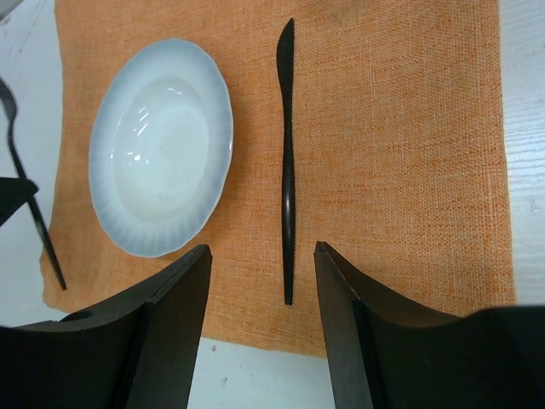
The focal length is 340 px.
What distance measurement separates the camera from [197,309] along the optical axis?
0.119m

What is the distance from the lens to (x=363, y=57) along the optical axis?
8.77 inches

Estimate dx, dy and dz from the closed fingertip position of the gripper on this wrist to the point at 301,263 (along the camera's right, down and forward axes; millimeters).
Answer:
(25, 21, 90)

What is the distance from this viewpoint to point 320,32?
0.241 meters

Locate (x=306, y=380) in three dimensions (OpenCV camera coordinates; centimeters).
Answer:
(2.3, 12.2, 23.6)

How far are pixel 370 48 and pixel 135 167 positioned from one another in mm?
231

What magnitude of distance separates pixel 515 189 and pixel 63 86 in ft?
1.534

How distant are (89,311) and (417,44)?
8.64 inches

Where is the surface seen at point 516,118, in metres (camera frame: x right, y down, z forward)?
(0.131, -0.048, 0.179)

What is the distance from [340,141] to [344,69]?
5.0cm

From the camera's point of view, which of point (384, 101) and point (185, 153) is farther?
point (185, 153)

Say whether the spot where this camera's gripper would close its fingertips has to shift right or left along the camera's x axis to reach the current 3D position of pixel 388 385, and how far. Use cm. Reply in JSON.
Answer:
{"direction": "right", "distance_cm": 2.6}

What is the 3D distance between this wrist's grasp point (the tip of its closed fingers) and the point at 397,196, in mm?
101

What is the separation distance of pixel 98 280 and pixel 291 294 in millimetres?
227

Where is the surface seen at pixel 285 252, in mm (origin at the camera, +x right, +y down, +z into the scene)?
(8, 33, 242)

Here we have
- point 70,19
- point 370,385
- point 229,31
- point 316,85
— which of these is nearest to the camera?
point 370,385

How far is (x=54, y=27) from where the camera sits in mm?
477

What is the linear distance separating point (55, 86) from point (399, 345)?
0.558 m

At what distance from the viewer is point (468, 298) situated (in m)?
0.174

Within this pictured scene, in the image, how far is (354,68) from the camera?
8.88 inches

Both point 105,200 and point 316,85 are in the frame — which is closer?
point 316,85

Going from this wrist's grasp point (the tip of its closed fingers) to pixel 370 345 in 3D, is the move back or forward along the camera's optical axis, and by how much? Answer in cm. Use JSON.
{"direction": "back", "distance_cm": 8.8}

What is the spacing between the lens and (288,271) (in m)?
0.240

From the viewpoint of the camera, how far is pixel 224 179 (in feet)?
0.770

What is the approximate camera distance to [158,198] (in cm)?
30.6

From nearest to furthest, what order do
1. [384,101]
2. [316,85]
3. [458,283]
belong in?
[458,283] < [384,101] < [316,85]

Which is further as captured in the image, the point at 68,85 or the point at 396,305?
the point at 68,85
